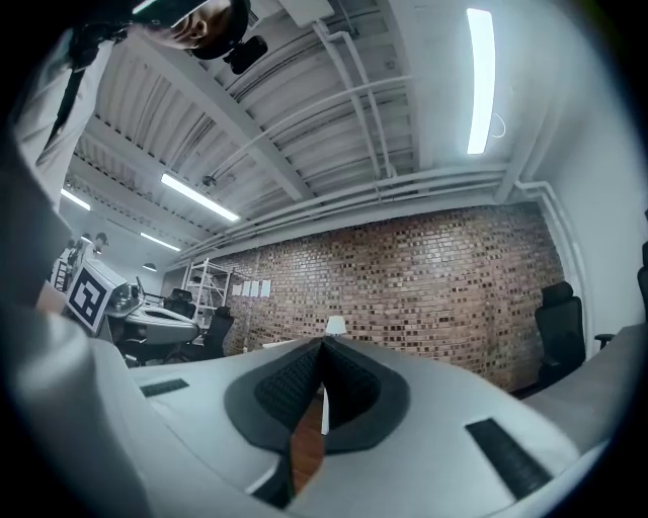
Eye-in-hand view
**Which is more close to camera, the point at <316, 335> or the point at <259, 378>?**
The point at <259, 378>.

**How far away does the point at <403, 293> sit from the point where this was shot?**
5.0 feet.

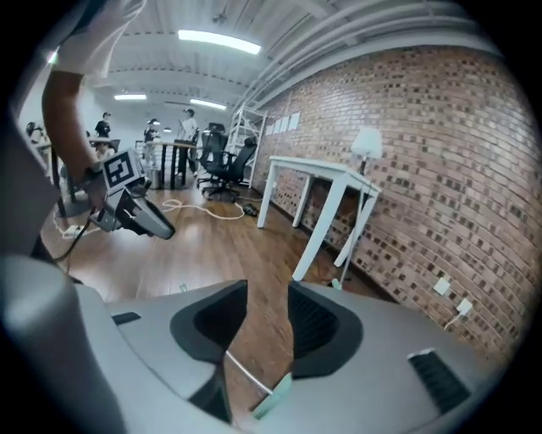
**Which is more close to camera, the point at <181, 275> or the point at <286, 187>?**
The point at <181, 275>.

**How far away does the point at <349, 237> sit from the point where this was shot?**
3.1 feet.

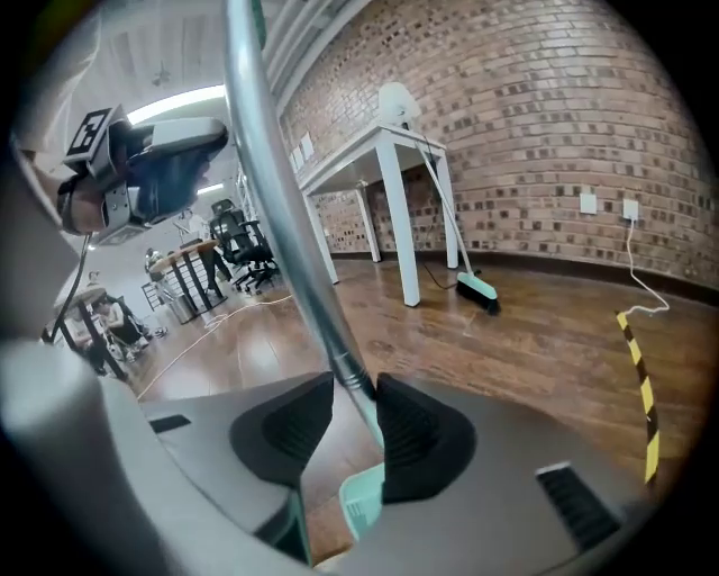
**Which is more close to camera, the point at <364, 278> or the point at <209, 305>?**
The point at <364, 278>.

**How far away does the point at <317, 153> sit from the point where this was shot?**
5.0 feet.

